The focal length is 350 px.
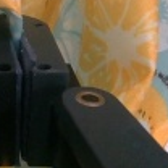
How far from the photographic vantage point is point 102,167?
0.206 ft

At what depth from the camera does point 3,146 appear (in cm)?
9.1

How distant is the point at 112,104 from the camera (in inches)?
3.23

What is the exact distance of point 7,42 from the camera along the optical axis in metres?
0.098

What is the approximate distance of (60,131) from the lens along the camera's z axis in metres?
0.084

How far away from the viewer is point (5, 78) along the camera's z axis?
85 millimetres

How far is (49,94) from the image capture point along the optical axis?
88 millimetres

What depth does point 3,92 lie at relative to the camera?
87 mm

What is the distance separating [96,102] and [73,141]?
0.042 feet

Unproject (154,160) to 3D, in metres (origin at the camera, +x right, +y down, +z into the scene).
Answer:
(0.011, 0.013, 0.066)

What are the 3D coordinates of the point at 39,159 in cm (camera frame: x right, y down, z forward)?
(-1.2, 1.9, 9.3)

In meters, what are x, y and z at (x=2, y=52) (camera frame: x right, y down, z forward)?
(-0.022, -0.008, 0.093)

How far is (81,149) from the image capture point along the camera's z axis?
71mm
